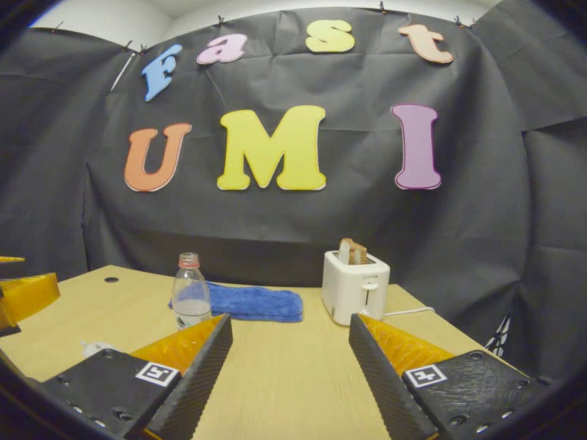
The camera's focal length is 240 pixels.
camera to the spot at pixel (301, 125) distance pls
Answer in cm. A rough figure will do. Tell me briefly. Answer: Depth: 71 centimeters.
camera to the spot at pixel (360, 162) distance pls
Answer in cm. A rough figure will do. Tell me briefly. Answer: Depth: 66 centimeters.
camera to the spot at pixel (161, 329) distance pls
Answer in cm. A rough figure will do. Tell me briefly. Answer: Depth: 42 centimeters.
camera to the spot at pixel (371, 234) distance pls
Answer in cm. A rough figure will do. Tell me briefly. Answer: Depth: 69 centimeters.
